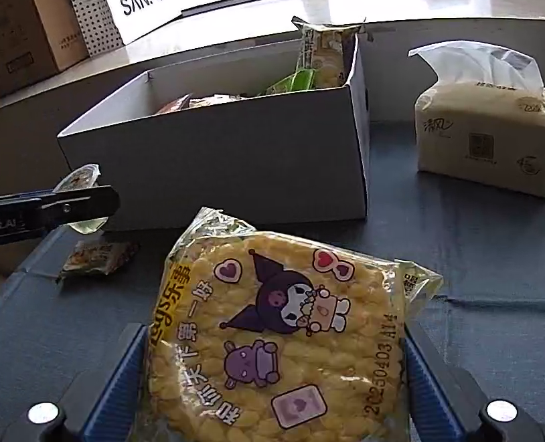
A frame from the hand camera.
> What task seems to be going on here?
Packaged snacks seem to be being moved between the table and an open box.
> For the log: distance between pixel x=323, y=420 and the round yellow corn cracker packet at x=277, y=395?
0.5in.
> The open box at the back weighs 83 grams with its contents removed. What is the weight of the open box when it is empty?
83 grams
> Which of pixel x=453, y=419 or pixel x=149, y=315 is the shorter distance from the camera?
Pixel x=453, y=419.
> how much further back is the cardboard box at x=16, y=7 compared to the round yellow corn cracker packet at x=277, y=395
23.4in.
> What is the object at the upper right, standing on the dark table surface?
a pack of tissues
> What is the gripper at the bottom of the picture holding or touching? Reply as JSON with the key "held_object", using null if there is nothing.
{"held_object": "round yellow snack packet"}
